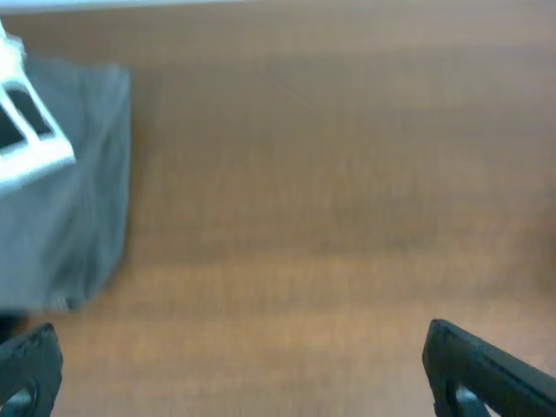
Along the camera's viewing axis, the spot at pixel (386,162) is 40.1 centimetres out.
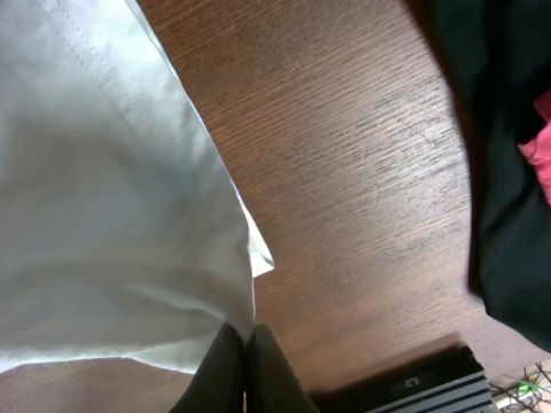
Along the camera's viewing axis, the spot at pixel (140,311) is 21.5 centimetres out.
